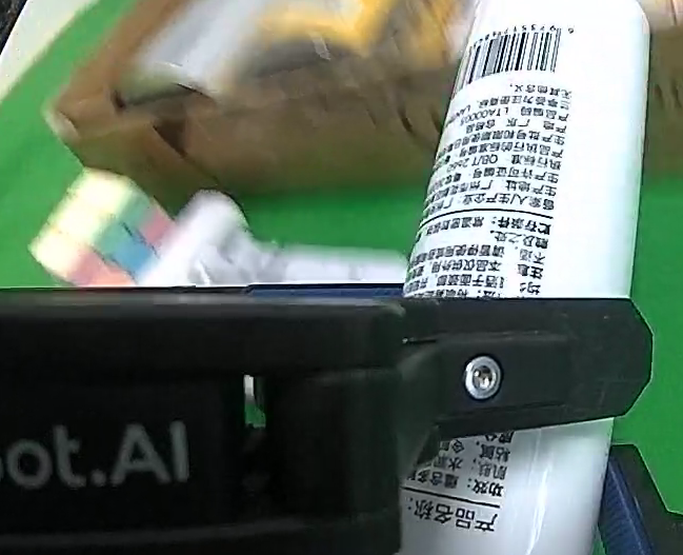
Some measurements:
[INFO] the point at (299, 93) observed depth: 252 millimetres
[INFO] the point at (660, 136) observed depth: 203 millimetres
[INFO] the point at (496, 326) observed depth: 80 millimetres
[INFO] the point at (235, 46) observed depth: 299 millimetres
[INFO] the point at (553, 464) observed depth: 95 millimetres
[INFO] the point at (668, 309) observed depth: 198 millimetres
